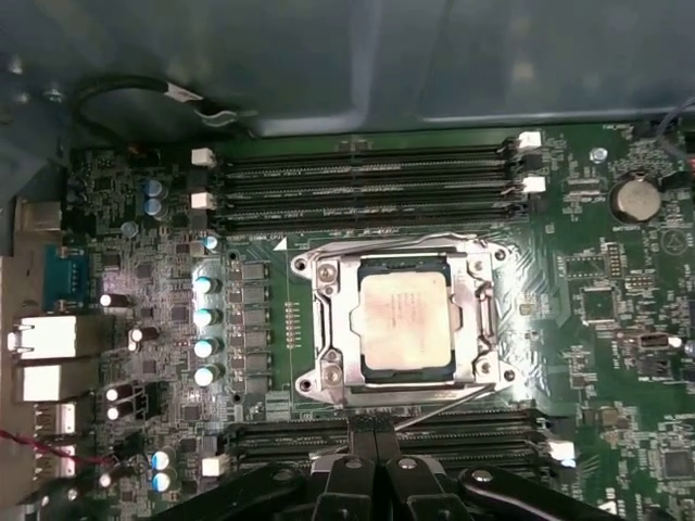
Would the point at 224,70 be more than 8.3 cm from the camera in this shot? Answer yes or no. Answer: Yes.
